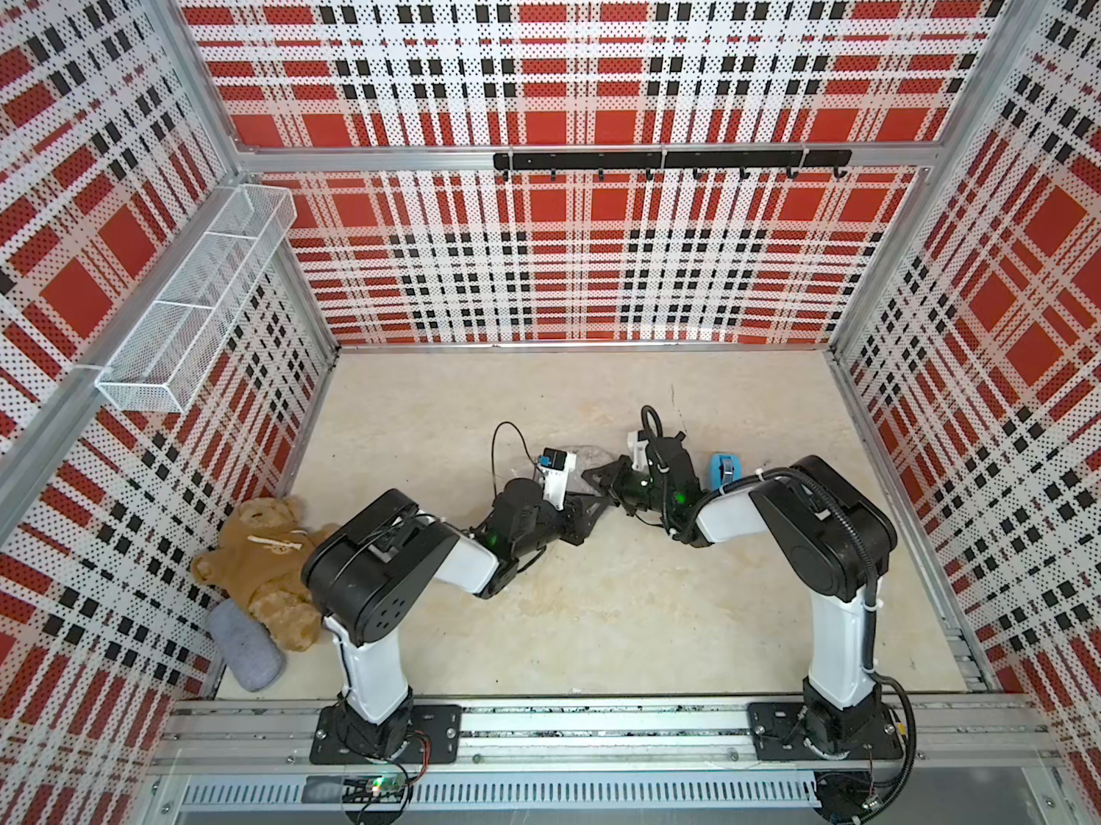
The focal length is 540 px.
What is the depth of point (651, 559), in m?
0.918
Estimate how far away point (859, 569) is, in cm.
53.0
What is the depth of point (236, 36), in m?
0.787
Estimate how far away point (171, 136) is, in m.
0.789
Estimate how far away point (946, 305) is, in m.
0.940
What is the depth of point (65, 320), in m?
0.616
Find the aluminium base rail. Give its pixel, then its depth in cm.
(255, 760), 73.7 cm
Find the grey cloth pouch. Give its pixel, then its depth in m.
(249, 649), 0.803 m
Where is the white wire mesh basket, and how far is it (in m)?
(162, 366), 0.694 m
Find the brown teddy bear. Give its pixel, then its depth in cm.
(259, 531), 85.1 cm
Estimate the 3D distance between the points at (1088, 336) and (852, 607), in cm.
49.1
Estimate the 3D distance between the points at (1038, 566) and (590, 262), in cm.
88.8
